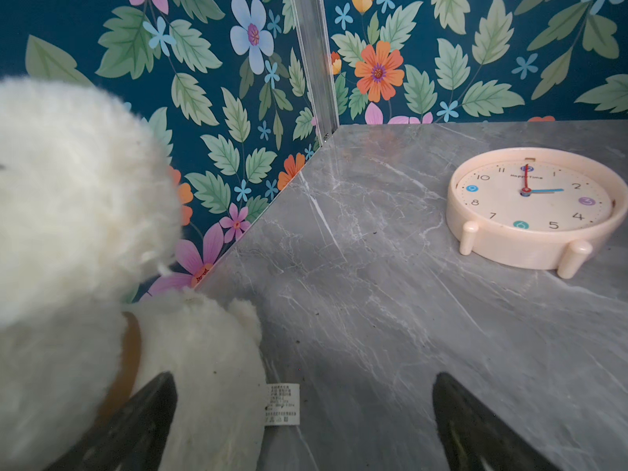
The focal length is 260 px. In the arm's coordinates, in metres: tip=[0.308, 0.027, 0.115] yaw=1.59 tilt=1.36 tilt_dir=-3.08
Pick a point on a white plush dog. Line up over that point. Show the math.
White plush dog: at (45, 204)
Spot straight below the gripper: (344, 463)
Error right in the image: about -0.040 m
Error up in the image: about 0.006 m
Image right, in the arm's axes = (cos(yaw), sin(yaw)) = (cos(1.59), sin(1.59)) = (-0.019, 1.000)
Image up, in the arm's axes = (-sin(yaw), cos(yaw)) = (-1.000, -0.019)
Move = error right * image right + error up * image up = -0.040 * (-0.019, 1.000) + 0.006 * (-1.000, -0.019) = (-0.005, -0.040) m
Goal = tip + move = (0.308, 0.027) + (-0.005, -0.040) = (0.303, -0.013) m
Distance to move = sqrt((-0.005)^2 + (-0.040)^2) = 0.040 m
Lined up before the move (within 0.02 m)? 0.040 >= 0.02, so no
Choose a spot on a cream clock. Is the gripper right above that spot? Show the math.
Cream clock: at (534, 204)
Spot straight below the gripper: (344, 463)
Error right in the image: about 0.186 m
Error up in the image: about 0.148 m
Image right, in the arm's axes = (cos(yaw), sin(yaw)) = (cos(1.59), sin(1.59)) = (-0.019, 1.000)
Image up, in the arm's axes = (-sin(yaw), cos(yaw)) = (-1.000, -0.019)
Move = error right * image right + error up * image up = 0.186 * (-0.019, 1.000) + 0.148 * (-1.000, -0.019) = (-0.152, 0.183) m
Goal = tip + move = (0.308, 0.027) + (-0.152, 0.183) = (0.156, 0.210) m
Distance to move = sqrt((-0.152)^2 + 0.183^2) = 0.238 m
Lined up (within 0.02 m)? 0.238 >= 0.02, so no
